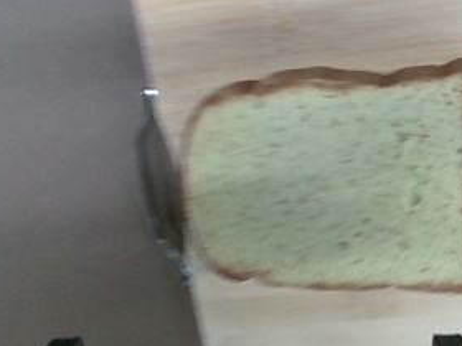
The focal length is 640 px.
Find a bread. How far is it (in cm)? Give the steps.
Location: (325, 177)
Edge pixels: (328, 288), (330, 70)
Apparent size = √((330 − 328)² + (288 − 70)²) = 218 px
Real size ≈ 11.2 cm
Depth = focal length × real size / apparent size = 640 × 11.2 / 218 = 32.9 cm
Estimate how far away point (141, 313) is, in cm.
37.0
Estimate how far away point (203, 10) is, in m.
0.305
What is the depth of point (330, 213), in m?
0.316
